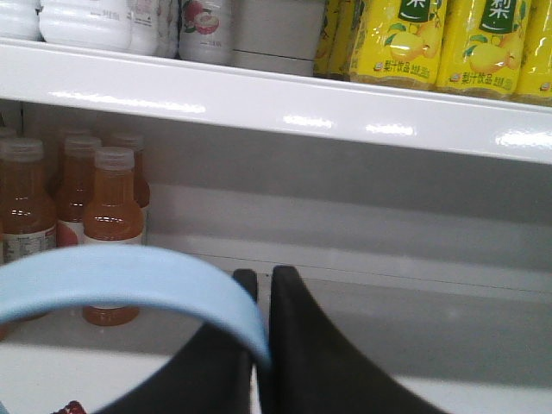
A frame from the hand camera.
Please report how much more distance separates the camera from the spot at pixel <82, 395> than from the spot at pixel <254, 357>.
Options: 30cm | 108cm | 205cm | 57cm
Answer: 30cm
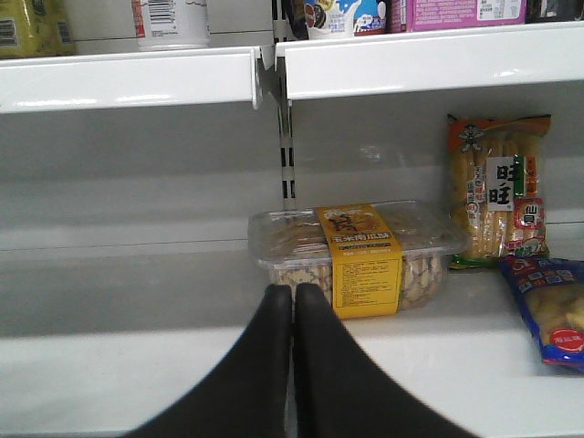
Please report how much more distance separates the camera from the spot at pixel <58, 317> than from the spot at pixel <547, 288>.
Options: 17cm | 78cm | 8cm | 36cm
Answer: 8cm
